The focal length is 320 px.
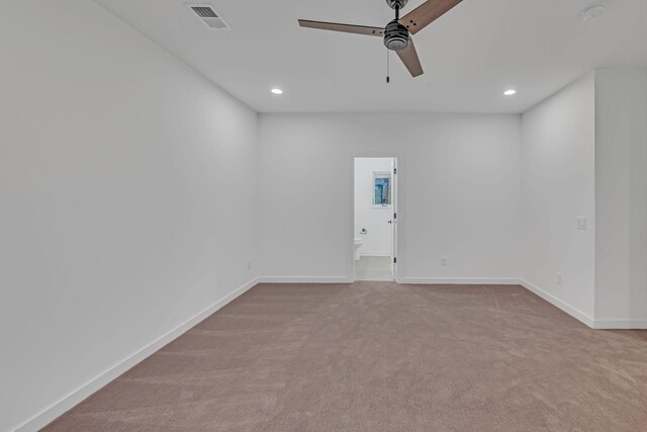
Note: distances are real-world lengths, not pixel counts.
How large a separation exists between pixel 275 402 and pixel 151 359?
1.21 metres

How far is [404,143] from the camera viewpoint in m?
4.90

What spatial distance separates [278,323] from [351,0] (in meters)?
2.89

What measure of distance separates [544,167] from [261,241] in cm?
409

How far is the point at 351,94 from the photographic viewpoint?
3.96m

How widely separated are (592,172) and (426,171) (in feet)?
6.73

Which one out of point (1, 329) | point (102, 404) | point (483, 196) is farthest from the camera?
point (483, 196)

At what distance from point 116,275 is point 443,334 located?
2.84m

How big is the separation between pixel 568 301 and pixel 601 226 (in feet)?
3.22

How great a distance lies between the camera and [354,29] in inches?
73.2

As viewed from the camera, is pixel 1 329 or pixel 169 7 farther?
pixel 169 7

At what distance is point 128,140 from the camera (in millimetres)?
2393

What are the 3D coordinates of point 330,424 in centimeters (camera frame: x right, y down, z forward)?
(4, 118, 180)

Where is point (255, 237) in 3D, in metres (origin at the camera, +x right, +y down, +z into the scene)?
(-1.05, 0.33, 4.85)

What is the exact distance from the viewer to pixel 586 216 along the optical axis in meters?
3.29

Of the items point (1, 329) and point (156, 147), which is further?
point (156, 147)

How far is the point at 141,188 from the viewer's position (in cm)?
252

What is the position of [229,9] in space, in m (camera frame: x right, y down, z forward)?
(-0.65, -1.44, 2.21)

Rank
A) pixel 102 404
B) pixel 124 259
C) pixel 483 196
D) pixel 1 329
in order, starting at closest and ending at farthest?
pixel 1 329 → pixel 102 404 → pixel 124 259 → pixel 483 196

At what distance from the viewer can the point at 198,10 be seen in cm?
223

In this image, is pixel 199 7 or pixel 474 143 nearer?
pixel 199 7

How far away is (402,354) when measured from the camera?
262 cm

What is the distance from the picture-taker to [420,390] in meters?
2.13
